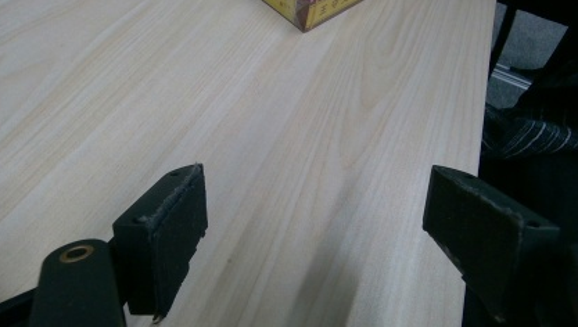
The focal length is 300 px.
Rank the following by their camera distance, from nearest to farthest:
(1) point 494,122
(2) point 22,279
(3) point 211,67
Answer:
1. (2) point 22,279
2. (3) point 211,67
3. (1) point 494,122

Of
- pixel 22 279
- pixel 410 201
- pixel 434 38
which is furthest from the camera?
pixel 434 38

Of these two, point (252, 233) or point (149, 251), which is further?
point (252, 233)

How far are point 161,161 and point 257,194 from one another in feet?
0.160

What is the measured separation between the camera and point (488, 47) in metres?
0.221

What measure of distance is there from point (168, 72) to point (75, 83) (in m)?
0.047

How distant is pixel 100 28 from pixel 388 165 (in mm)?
187

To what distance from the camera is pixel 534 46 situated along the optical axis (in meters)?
1.339

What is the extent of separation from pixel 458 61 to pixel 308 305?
7.49 inches

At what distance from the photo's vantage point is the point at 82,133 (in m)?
0.146

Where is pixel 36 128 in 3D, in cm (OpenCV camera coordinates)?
(-12.2, -1.7, 14.5)

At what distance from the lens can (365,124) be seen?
171mm

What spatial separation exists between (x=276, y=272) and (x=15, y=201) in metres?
0.115

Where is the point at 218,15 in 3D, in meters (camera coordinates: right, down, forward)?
(-0.047, -0.097, 0.198)

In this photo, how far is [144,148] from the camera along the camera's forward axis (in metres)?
0.147

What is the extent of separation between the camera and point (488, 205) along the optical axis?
0.071m

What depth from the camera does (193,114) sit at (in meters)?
0.159

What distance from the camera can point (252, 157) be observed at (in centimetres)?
15.2

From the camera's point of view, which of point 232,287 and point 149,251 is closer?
point 149,251

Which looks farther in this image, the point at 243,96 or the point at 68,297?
the point at 243,96

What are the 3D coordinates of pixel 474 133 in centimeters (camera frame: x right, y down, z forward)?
(11.2, -1.8, 17.9)

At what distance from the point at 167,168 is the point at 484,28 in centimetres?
25.2

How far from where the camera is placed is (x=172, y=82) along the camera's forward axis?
0.550 ft
